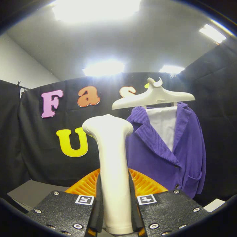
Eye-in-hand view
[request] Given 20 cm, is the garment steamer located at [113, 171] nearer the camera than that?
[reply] yes
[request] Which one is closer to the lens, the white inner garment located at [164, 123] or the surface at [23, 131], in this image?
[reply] the white inner garment located at [164, 123]
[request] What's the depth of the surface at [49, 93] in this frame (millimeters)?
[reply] about 952 mm
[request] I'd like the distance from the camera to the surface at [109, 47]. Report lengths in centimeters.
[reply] about 199.2 cm
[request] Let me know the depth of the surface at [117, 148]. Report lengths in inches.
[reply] about 5.2 in
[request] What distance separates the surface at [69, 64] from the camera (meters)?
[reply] about 2.354 m
